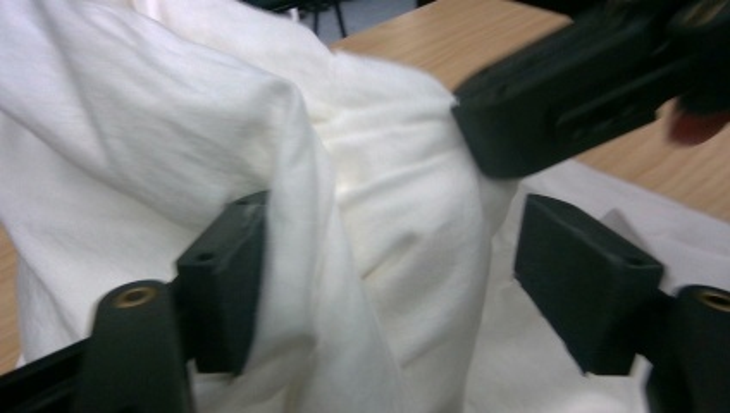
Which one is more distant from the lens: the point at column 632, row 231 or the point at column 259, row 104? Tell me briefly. Looks like the point at column 632, row 231.
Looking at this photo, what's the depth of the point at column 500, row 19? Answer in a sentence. That's 46.2 cm.
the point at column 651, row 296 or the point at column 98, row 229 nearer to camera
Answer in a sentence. The nearer one is the point at column 651, row 296.
